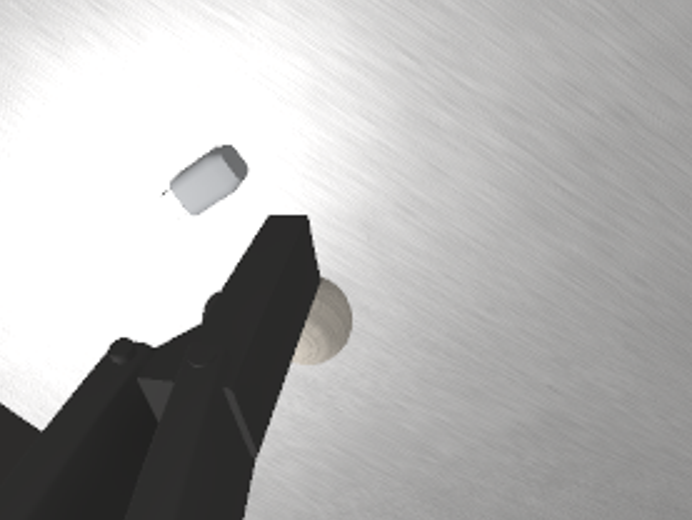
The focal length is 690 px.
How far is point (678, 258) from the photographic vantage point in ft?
0.81

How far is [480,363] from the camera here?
0.30 meters

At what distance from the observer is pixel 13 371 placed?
1.268 feet

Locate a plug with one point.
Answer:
(203, 183)

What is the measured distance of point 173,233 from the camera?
296mm

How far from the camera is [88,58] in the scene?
259 millimetres

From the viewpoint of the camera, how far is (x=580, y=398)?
296mm

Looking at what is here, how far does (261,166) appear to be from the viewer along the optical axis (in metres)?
0.27

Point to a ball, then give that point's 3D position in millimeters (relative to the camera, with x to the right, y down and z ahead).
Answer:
(326,326), at (-8, 25, 263)
